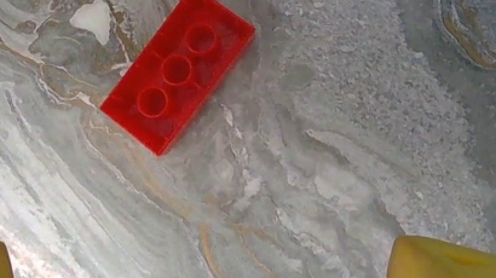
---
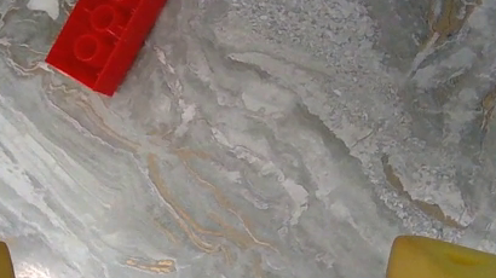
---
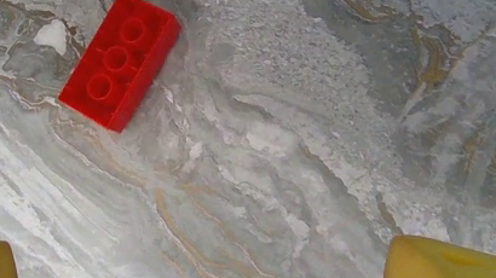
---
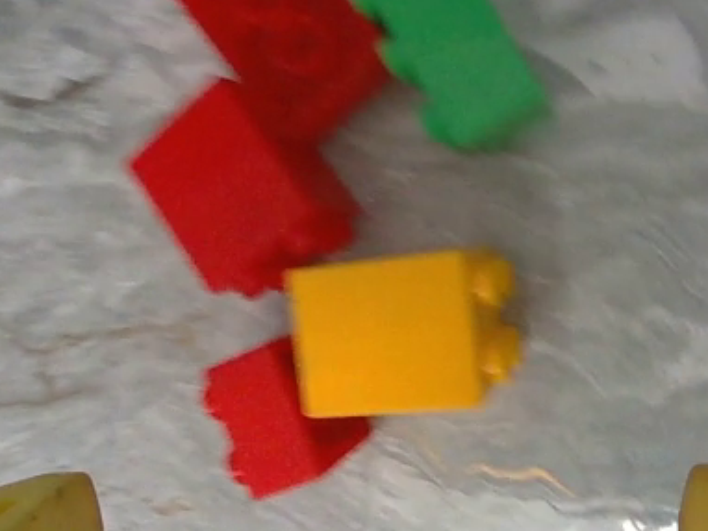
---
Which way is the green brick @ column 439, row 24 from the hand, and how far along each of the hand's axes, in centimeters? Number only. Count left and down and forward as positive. -1.0, -4.8, 7.8
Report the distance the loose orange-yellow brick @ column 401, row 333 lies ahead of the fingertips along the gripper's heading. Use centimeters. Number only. 5.5
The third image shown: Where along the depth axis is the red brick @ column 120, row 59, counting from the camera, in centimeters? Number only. 23.5
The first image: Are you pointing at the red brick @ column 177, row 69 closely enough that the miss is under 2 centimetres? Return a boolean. True
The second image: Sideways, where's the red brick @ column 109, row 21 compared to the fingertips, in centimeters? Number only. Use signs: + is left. 4.2
